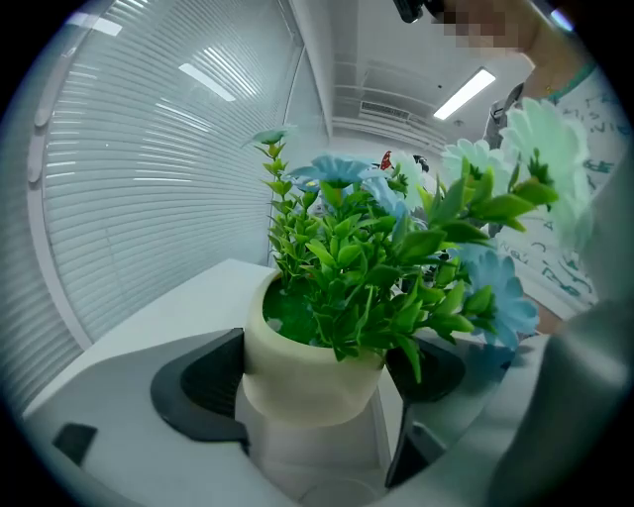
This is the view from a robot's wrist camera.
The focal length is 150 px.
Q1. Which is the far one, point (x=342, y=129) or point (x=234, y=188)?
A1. Point (x=342, y=129), it's more distant.

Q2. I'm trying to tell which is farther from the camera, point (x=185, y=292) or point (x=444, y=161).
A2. Point (x=444, y=161) is more distant.

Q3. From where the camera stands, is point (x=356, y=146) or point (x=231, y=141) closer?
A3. Point (x=231, y=141) is nearer the lens.

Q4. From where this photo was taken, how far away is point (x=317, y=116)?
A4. Roughly 4.9 ft from the viewpoint.

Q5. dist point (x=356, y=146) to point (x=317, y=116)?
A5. It's about 5.2 ft.

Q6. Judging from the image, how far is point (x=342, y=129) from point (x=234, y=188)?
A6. Around 10.8 ft, point to point.

